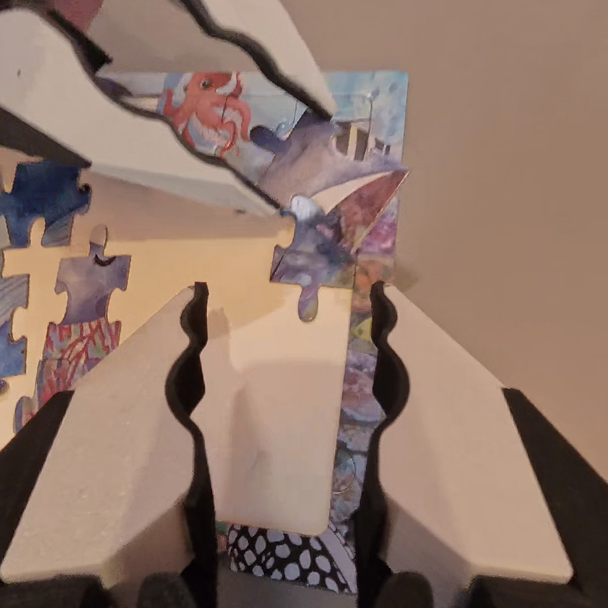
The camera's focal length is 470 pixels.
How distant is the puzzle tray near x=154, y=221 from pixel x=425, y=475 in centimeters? 17.7 cm
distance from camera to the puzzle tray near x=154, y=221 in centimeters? 21.4 cm
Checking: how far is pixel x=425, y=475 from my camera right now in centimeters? 7.3 cm
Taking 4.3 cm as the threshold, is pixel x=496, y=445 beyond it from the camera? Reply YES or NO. YES
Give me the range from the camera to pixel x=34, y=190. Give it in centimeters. 22.7 cm
